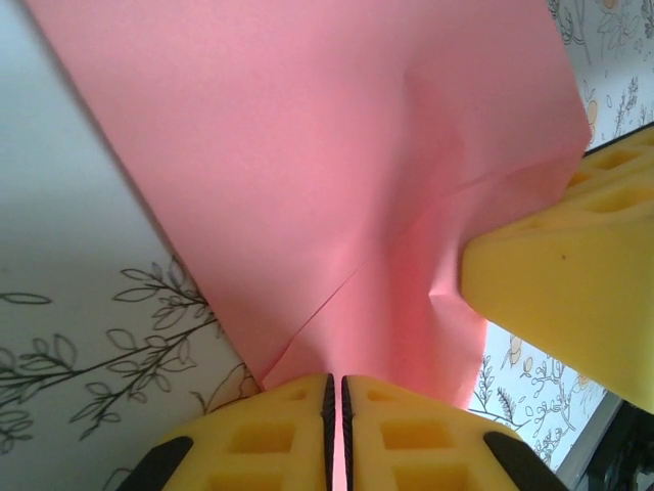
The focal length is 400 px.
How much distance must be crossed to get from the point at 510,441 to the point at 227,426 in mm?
46

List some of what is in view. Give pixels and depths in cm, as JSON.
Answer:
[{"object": "pink paper", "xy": [337, 153], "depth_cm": 8.6}]

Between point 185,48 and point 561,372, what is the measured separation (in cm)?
22.6

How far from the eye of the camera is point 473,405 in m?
0.15

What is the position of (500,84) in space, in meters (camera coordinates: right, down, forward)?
(0.049, -0.047, 0.115)

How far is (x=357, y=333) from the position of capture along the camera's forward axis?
0.315 feet

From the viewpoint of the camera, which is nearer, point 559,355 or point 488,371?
point 559,355

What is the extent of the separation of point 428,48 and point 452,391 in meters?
0.10

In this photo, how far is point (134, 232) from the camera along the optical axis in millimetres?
64

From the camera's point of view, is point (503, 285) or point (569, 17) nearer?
point (503, 285)

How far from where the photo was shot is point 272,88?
0.247 ft

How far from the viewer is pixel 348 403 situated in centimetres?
7.5

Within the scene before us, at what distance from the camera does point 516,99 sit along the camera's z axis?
116mm

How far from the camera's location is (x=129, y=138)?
0.203 feet

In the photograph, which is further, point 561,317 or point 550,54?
point 550,54

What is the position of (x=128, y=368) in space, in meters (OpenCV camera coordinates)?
(-0.034, 0.021, 0.066)

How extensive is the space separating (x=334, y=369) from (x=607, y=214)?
6.3cm

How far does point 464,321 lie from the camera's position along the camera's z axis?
0.374 feet
